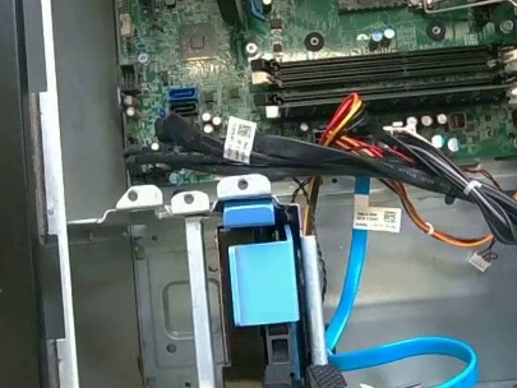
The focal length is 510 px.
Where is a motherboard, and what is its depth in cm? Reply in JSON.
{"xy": [266, 0], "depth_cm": 30.1}
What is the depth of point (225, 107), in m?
0.31
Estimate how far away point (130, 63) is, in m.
0.31
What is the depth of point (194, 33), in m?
0.31
